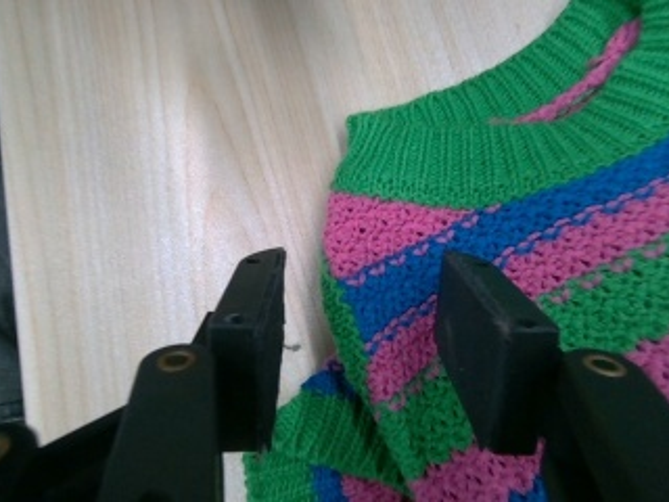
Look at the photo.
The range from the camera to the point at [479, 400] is 71 millimetres.
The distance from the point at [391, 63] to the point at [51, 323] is 131 millimetres.
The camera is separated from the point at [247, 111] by 143 millimetres.
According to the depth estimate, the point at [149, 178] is 141 millimetres from the camera.
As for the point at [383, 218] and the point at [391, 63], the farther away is the point at [391, 63].
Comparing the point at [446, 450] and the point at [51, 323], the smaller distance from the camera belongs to the point at [446, 450].
